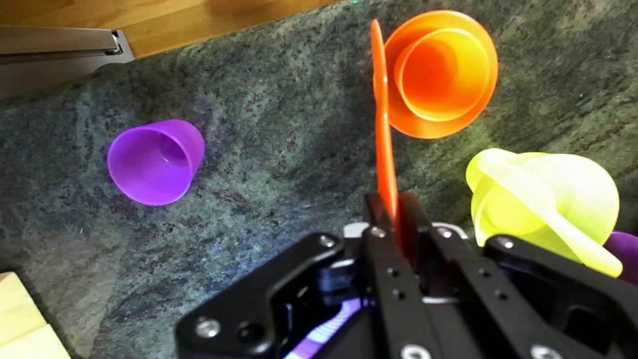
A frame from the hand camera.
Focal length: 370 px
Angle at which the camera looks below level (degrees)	69
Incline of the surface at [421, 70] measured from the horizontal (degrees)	1
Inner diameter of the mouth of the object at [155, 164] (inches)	3
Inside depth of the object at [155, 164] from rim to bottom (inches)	3
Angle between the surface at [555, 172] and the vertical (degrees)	82
